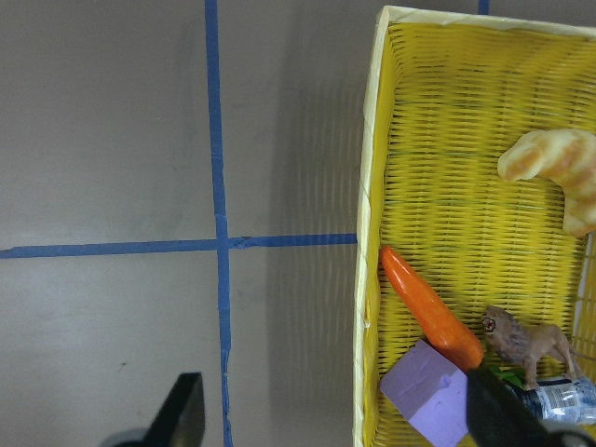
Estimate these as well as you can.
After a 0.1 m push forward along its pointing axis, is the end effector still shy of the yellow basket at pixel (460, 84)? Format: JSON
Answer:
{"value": true}
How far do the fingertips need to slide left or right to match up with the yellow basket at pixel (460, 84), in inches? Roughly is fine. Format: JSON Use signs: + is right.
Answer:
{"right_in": 5}
